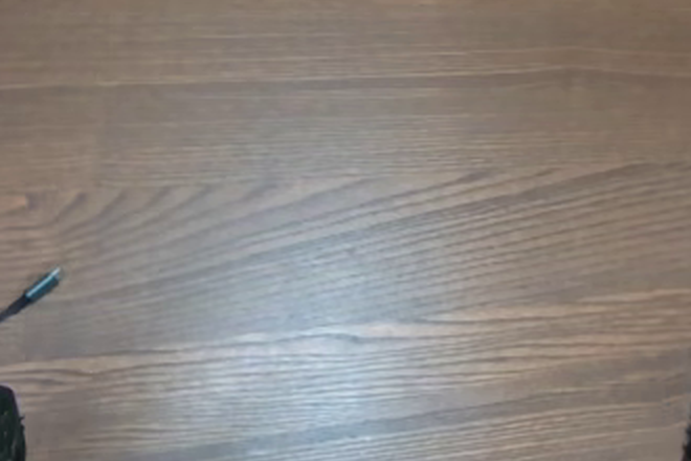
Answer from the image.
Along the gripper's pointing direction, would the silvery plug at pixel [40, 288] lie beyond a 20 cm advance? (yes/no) yes
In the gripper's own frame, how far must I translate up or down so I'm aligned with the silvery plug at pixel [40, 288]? down 20.1 cm
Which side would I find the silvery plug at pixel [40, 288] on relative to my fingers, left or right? left
